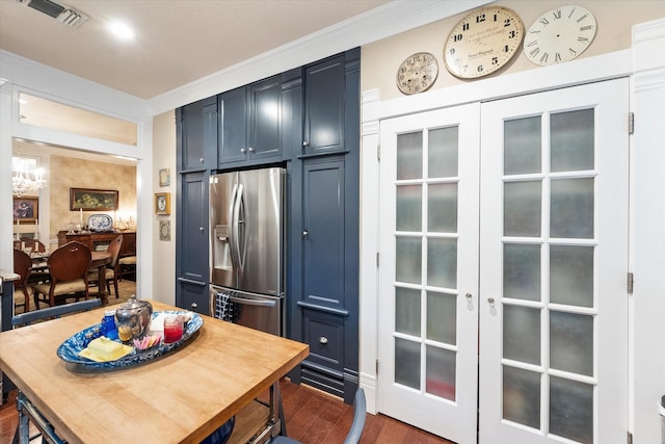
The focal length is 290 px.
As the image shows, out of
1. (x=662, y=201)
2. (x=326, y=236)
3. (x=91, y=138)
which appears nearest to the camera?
(x=662, y=201)

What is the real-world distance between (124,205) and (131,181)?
2.03 ft

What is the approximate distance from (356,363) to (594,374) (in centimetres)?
133

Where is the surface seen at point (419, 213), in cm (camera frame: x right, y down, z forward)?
(57, -5, 188)

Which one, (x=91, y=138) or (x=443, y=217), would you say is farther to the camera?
(x=91, y=138)

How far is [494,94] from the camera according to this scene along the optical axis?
1607 millimetres

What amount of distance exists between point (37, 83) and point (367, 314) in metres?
3.68

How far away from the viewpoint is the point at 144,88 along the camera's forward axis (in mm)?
3191

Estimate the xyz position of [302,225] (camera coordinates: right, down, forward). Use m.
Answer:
(-0.24, 0.03, 2.33)

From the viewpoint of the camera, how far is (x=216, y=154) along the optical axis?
2857 mm

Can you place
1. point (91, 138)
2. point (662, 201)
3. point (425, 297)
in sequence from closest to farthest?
point (662, 201)
point (425, 297)
point (91, 138)

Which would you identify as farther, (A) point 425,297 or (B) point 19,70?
(B) point 19,70

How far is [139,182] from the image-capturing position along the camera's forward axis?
11.4 feet

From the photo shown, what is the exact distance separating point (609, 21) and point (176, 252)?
151 inches

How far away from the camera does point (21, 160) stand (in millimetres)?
4160

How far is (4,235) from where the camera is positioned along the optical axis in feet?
8.27

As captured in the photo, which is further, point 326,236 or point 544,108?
point 326,236

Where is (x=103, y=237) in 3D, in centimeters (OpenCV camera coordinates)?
(-484, 33, 604)

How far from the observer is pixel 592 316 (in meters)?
1.43

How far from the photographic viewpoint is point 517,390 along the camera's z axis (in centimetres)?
160

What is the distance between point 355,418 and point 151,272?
3562 millimetres

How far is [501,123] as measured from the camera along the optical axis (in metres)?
1.61

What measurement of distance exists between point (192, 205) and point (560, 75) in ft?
10.5
